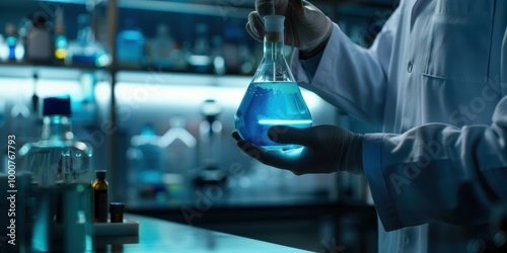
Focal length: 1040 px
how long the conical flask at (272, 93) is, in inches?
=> 6.9
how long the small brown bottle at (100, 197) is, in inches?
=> 3.2
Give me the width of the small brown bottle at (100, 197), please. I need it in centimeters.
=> 2.1
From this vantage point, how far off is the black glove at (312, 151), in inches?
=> 54.2
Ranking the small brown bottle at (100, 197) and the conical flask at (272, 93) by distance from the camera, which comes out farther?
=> small brown bottle
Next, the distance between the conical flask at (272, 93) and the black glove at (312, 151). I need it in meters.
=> 0.093
